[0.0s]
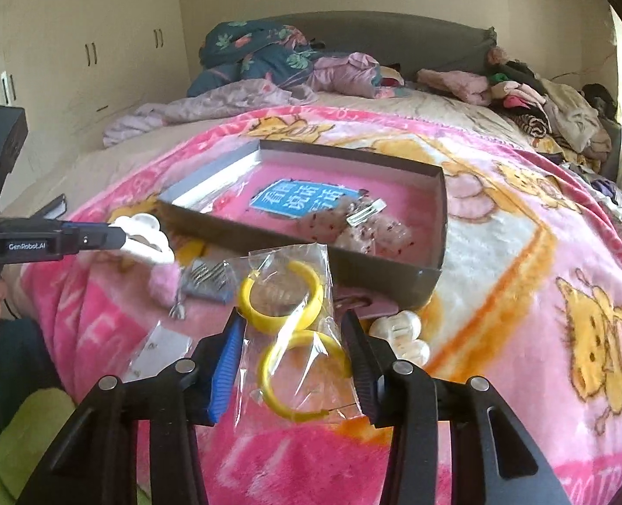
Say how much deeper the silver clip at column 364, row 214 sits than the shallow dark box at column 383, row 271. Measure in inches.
2.0 in

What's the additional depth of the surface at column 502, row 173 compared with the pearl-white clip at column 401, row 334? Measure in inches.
10.1 in

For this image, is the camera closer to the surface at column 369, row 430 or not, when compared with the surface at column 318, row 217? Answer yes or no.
yes

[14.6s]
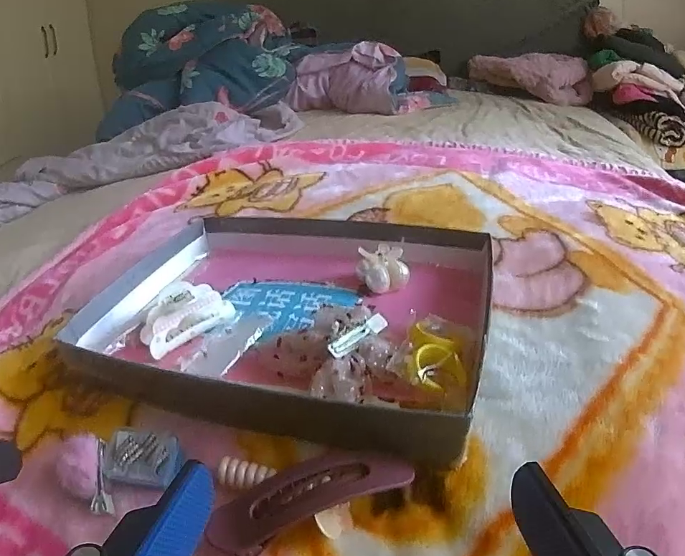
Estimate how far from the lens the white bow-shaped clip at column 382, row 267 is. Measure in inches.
14.2 in

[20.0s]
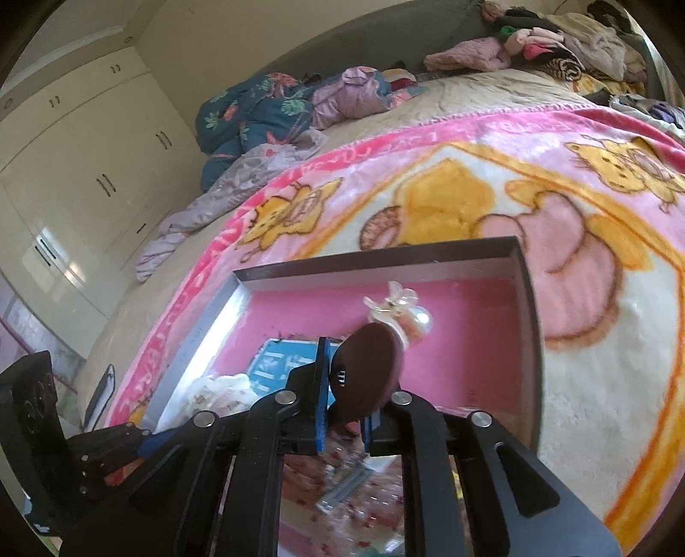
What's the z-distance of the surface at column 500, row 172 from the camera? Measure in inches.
10.4 in

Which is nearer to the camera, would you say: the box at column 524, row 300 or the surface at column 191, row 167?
the box at column 524, row 300

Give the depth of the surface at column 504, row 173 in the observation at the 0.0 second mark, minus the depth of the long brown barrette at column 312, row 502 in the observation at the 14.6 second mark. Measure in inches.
9.6 in

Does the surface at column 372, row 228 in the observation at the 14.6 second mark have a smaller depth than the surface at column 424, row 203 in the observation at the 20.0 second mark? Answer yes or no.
no

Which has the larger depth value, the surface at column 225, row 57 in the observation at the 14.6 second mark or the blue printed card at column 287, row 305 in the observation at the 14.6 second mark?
the surface at column 225, row 57 in the observation at the 14.6 second mark

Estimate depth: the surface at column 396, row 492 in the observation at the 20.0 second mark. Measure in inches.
3.7 in

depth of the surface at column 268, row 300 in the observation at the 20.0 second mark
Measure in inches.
11.5 in

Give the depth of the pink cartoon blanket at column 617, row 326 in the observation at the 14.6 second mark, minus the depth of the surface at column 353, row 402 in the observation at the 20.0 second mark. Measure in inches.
8.8 in

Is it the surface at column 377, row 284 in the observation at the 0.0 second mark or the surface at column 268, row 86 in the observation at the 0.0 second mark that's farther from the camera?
the surface at column 268, row 86 in the observation at the 0.0 second mark

